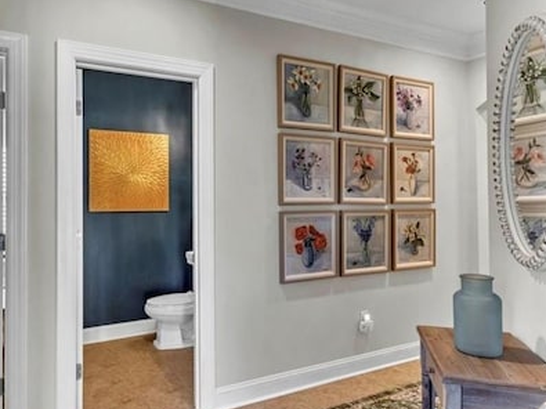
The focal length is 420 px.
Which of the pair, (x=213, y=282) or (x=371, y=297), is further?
(x=371, y=297)

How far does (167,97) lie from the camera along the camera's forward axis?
13.2ft

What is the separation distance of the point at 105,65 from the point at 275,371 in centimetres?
216

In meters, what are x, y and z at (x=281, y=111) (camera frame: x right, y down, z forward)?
(0.04, -0.62, 2.79)

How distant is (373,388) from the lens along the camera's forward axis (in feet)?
9.81

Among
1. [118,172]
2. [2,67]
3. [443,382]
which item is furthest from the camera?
[118,172]

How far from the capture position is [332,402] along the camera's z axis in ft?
9.06

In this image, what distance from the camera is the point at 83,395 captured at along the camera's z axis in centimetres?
265

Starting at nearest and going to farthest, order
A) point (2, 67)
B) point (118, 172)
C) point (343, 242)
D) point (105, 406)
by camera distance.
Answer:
point (2, 67)
point (105, 406)
point (343, 242)
point (118, 172)

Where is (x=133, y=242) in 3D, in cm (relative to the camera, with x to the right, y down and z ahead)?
(-136, 37, 395)

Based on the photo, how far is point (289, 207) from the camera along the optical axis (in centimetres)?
285

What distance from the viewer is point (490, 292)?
160 cm

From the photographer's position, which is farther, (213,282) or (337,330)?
(337,330)

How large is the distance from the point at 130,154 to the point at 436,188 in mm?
2673

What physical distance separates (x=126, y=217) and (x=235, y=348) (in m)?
1.88

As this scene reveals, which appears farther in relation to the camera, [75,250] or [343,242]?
[343,242]

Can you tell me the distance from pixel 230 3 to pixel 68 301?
1.98 m

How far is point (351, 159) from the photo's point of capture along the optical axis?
3.14 meters

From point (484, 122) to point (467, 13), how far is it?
0.92 m

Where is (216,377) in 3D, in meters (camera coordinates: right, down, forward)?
(-0.36, 1.05, 2.57)

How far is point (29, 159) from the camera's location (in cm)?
196

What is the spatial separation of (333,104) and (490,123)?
1.29 m

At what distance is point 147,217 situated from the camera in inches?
158
